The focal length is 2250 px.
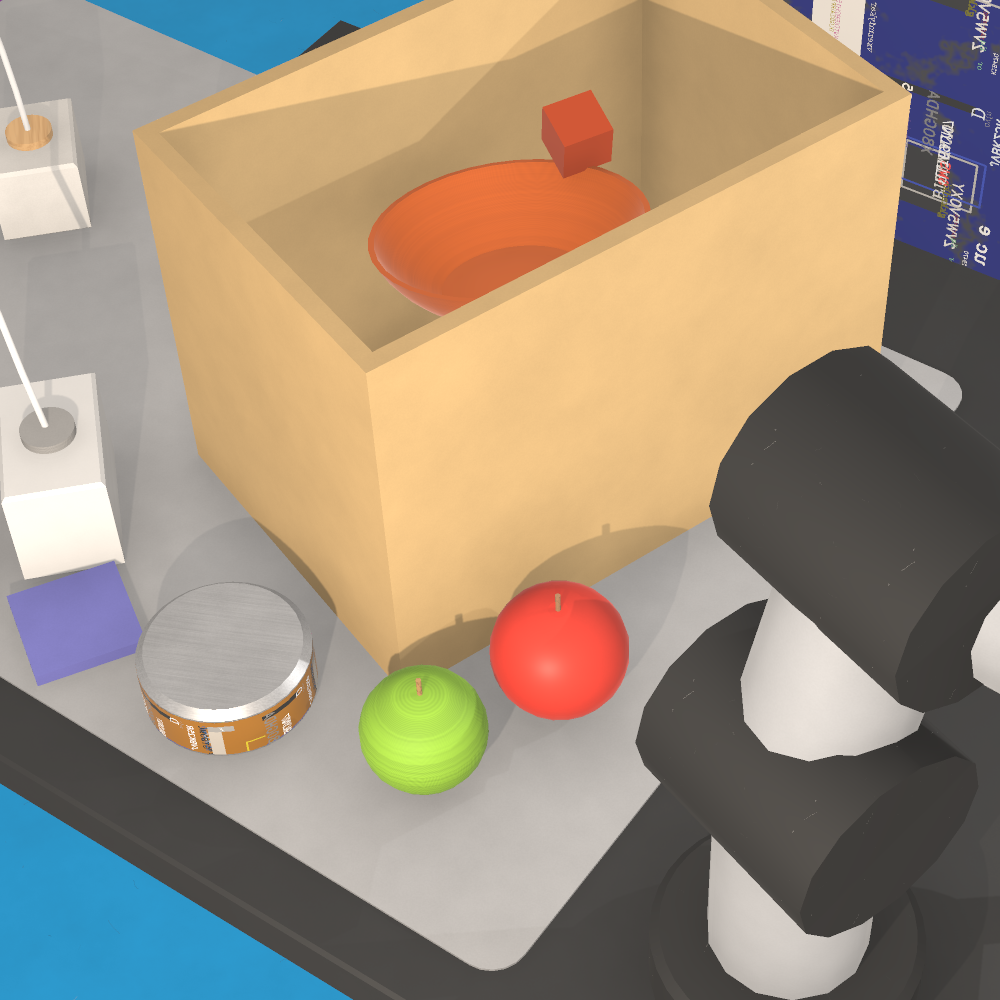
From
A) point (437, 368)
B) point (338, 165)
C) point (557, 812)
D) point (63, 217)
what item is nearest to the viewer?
point (437, 368)

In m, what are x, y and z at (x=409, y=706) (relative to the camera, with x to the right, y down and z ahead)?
(-0.041, 0.094, 1.022)

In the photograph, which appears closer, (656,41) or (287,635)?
(287,635)

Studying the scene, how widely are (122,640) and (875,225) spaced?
42.1cm

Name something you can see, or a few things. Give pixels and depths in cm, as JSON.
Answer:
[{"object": "block", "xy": [577, 133], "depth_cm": 111.7}, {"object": "can", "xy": [227, 668], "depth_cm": 106.5}]

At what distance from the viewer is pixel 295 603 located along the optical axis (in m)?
1.136

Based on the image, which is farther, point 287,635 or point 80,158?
point 80,158

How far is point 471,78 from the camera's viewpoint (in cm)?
114.2

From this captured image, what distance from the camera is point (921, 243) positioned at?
5.035ft

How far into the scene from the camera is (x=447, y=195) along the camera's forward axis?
1.148 m

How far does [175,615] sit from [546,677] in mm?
186

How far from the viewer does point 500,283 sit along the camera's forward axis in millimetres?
1119

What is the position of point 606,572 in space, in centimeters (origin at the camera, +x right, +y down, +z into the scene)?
(5.4, 3.7, 113.6)

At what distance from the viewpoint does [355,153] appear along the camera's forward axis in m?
1.126

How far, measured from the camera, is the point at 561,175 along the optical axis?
1146 millimetres

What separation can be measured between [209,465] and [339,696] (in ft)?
0.564

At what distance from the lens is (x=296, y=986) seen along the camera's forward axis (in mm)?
1753

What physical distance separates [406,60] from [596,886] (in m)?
0.411
